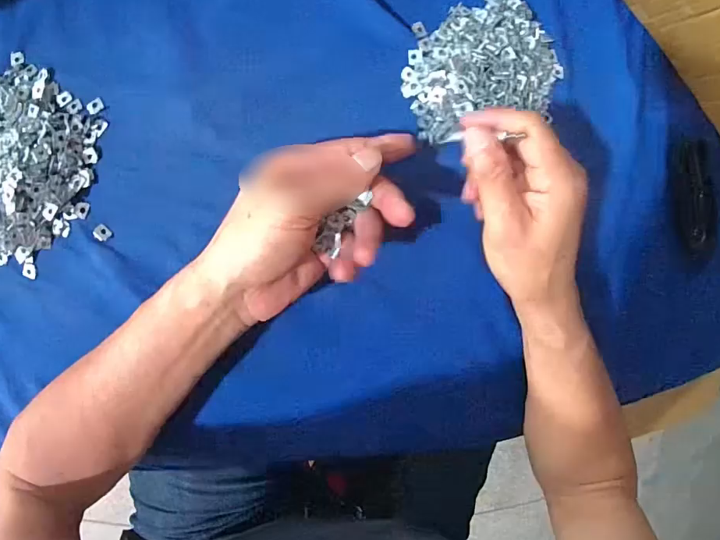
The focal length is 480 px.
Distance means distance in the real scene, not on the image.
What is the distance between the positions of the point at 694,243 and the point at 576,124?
18.5 cm

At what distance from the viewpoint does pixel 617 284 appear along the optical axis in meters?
0.39

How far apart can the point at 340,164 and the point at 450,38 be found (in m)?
0.15

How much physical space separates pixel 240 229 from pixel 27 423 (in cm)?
20.7

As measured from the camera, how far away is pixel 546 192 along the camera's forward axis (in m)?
0.25

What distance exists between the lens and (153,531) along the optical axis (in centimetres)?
42.6

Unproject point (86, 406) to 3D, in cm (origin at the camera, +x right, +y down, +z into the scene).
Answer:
(-17.5, 9.2, 26.6)

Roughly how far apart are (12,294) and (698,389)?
1.76 meters

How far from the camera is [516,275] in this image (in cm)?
27.8

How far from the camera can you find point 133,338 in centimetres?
27.5

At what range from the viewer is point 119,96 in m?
0.30

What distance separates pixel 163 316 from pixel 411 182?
191 millimetres

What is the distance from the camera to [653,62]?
14.52 inches

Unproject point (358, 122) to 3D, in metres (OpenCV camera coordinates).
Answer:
(-0.001, -0.106, 0.333)

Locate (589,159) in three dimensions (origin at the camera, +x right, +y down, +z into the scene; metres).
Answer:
(0.197, -0.090, 0.368)

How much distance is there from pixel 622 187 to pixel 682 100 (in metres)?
0.13

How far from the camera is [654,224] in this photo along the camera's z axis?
38.2 cm

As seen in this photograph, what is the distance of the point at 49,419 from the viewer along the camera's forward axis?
0.854 feet
